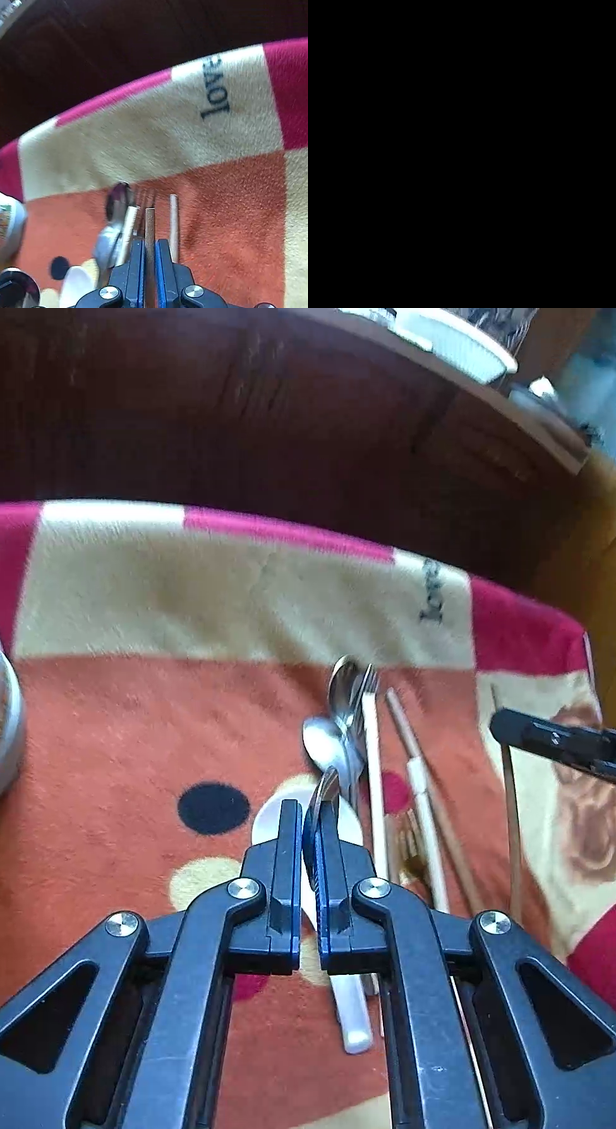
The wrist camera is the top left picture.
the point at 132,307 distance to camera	2.6 inches
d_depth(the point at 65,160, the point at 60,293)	2.8 inches
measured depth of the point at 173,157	7.8 inches
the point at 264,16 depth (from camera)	25.1 inches
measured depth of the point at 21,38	32.8 inches
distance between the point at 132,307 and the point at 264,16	34.6 inches
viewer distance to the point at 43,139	11.2 inches
